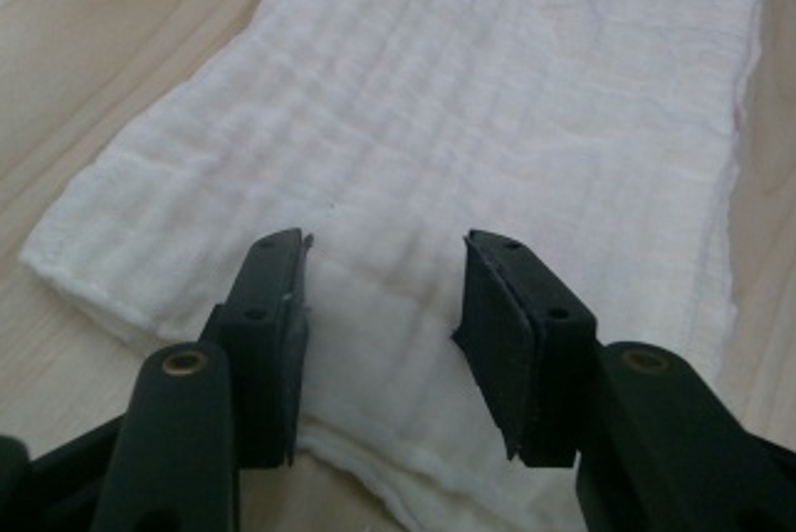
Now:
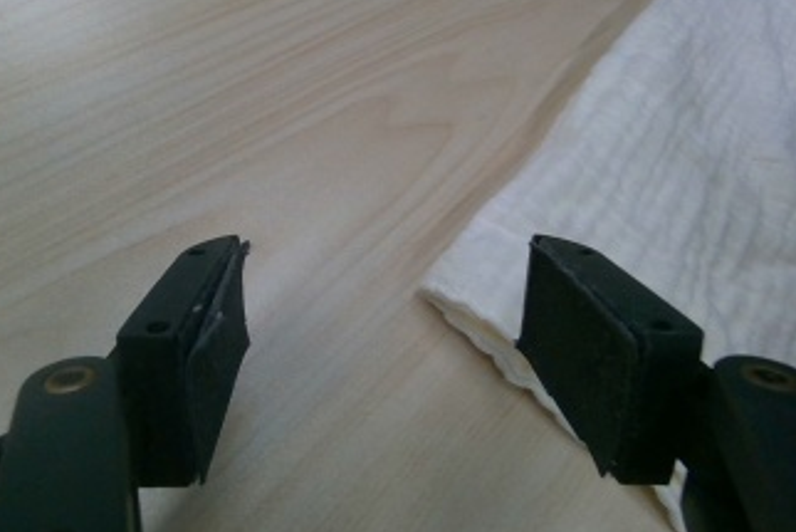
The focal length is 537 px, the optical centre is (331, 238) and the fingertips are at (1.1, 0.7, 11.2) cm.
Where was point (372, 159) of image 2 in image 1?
[70, 44]
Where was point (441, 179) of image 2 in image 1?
[164, 55]
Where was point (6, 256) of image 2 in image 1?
out of view
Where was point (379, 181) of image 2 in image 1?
[80, 69]
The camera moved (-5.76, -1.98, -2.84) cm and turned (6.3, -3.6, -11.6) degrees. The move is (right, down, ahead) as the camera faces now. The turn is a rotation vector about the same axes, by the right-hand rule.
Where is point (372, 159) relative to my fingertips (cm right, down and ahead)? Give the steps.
Same point in image 1: (70, 44)
Lens distortion: small
Without the rotation = (70, 44) rotated by (-6.3, 3.6, 11.6) degrees = (154, 70)
Shift in x = 154 − 372 = -218 px
Pixels from centre = 154 − 331 = -177 px
Depth = (focal length × move right − pixels from centre × move ahead) / shift = (537 × (-5.76) − (-177) × (-2.84)) / (-218) = (-3093.12 − 502.68) / (-218) = -3595.8 / (-218) = 16.5 cm
Right of the camera = (x − centre x) × depth / focal length = (372 − 331) × 16.5 / 537 = 1.3 cm
Down from the camera = (y − centre y) × depth / focal length = (159 − 238) × 16.5 / 537 = -2.4 cm
From the fingertips = (right, down, depth) − fingertips = (1.3, -2.4, 16.5) − (1.1, 0.7, 11.2) = (0.2, -3.1, 5.3) cm
Between the fingers? no
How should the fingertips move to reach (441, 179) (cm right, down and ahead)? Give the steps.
Same point in image 1: (164, 55)
Lens distortion: small
Without the rotation = (164, 55) rotated by (-6.3, 3.6, 11.6) degrees = (237, 96)
Shift in x = 237 − 441 = -204 px
Pixels from centre = 237 − 331 = -94 px
Depth = (focal length × move right − pixels from centre × move ahead) / shift = (537 × (-5.76) − (-94) × (-2.84)) / (-204) = (-3093.12 − 266.96) / (-204) = -3360.08 / (-204) = 16.5 cm
Right of the camera = (x − centre x) × depth / focal length = (441 − 331) × 16.5 / 537 = 3.4 cm
Down from the camera = (y − centre y) × depth / focal length = (179 − 238) × 16.5 / 537 = -1.8 cm
From the fingertips = (right, down, depth) − fingertips = (3.4, -1.8, 16.5) − (1.1, 0.7, 11.2) = (2.3, -2.5, 5.3) cm
Between the fingers? no
